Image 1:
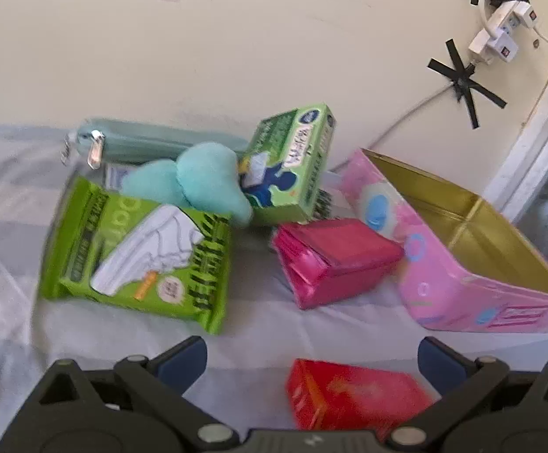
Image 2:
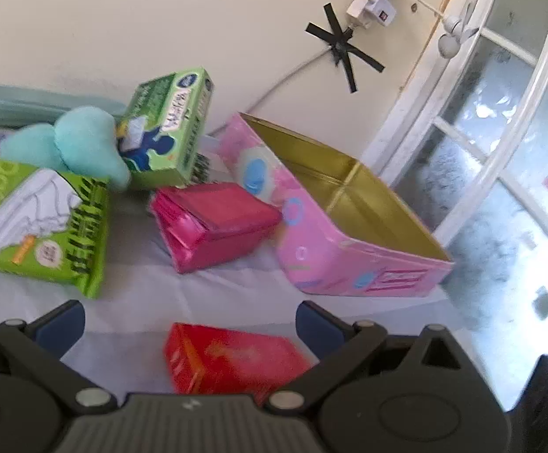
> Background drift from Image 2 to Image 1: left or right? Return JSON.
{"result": "right"}
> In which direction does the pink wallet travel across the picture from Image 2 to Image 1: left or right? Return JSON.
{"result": "right"}
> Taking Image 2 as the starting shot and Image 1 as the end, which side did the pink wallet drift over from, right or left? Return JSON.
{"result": "left"}
